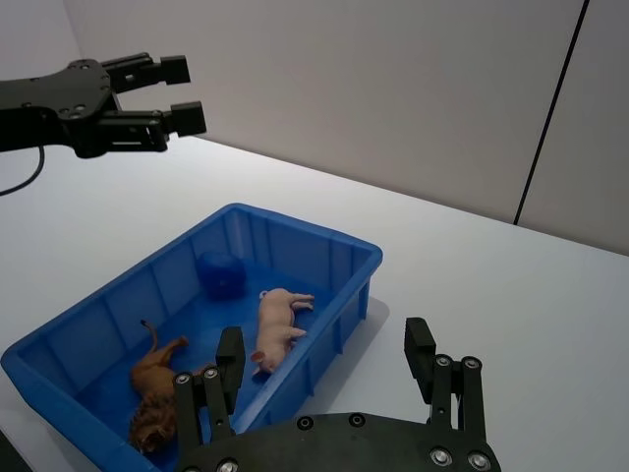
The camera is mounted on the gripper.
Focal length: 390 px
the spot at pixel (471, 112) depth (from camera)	469 mm
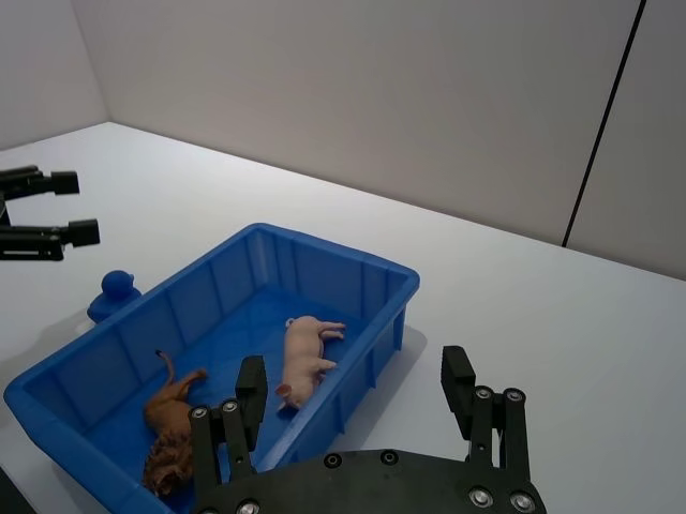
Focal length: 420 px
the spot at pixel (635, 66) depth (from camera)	385 mm
